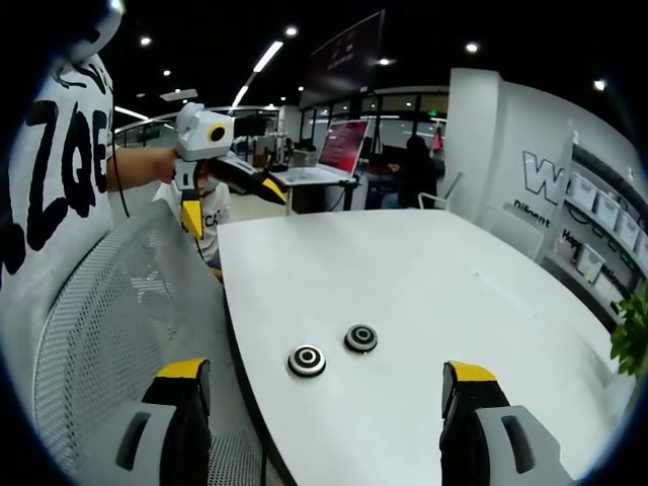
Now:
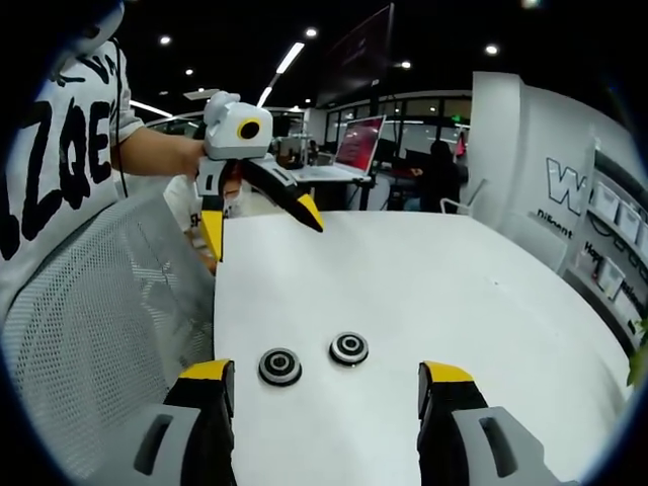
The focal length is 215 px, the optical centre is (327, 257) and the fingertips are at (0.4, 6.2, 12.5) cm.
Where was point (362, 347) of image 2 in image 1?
[373, 337]
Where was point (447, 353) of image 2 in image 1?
[445, 342]
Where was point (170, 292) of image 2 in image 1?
[190, 301]
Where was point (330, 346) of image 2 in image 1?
[345, 338]
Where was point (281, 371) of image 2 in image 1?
[310, 363]
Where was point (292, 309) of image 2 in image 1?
[303, 307]
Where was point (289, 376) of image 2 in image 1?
[316, 368]
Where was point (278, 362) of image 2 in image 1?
[306, 356]
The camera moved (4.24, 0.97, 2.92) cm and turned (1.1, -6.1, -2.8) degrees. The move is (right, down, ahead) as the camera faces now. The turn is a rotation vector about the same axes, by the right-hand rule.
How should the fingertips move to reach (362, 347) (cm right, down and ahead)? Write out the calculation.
Same point in image 1: (373, 337)
Lens distortion: small
With the camera's turn undone = (373, 337) rotated by (-1.1, 6.1, 2.8) degrees = (394, 347)
Disparity in x = 394 - 362 = 32 px
Pixels from centre = 394 - 327 = 67 px
Depth = (focal length * move right - pixels from centre * move ahead) / disparity = (215 * 4.24 - 67 * 2.92) / 32 = (911.6 - 195.64) / 32 = 715.96 / 32 = 22.4 cm
Right of the camera ~ 4.0 cm
Down from the camera ~ 10.2 cm
From the fingertips = (right, down, depth) - fingertips = (4.0, 10.2, 22.4) - (0.4, 6.2, 12.5) = (3.6, 4.0, 9.9) cm
Between the fingers? no
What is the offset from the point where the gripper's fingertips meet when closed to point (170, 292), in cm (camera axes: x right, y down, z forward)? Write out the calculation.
Same point in image 1: (190, 301)
Lens distortion: too large to triangulate
Depth by eye ~ 21.5 cm
Right of the camera ~ -19.7 cm
Down from the camera ~ 4.4 cm
From the fingertips = (right, down, depth) - fingertips = (-19.7, 4.4, 21.5) - (0.4, 6.2, 12.5) = (-20.1, -1.8, 9.0) cm
Between the fingers? no
